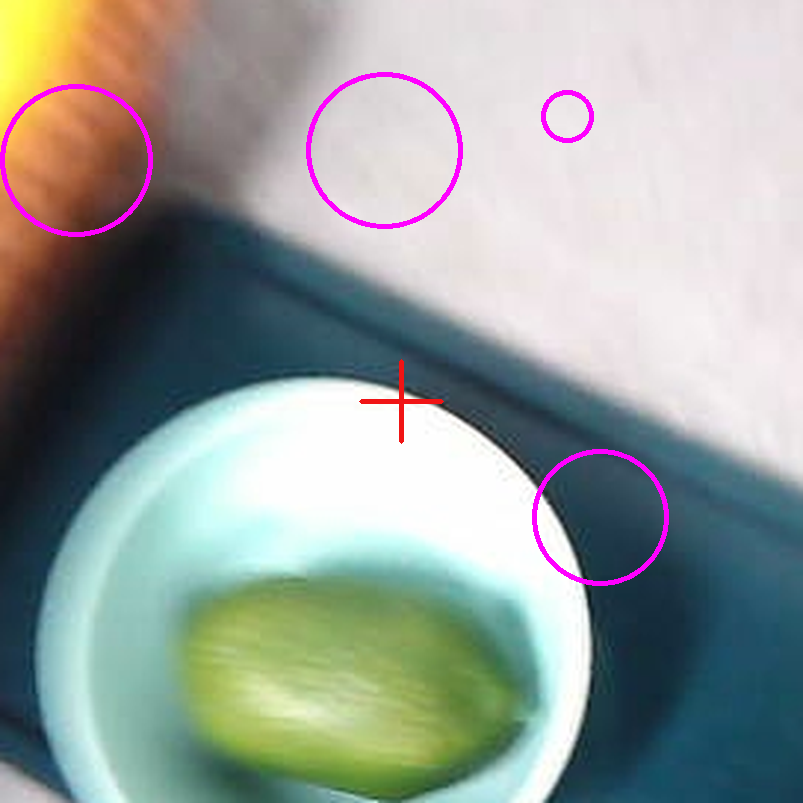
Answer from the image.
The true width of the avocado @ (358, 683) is 4.7 centimeters.
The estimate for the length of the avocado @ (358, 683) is 8.1 centimeters.
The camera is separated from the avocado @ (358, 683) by 29.2 centimeters.
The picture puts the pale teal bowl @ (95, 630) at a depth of 30.5 centimeters.
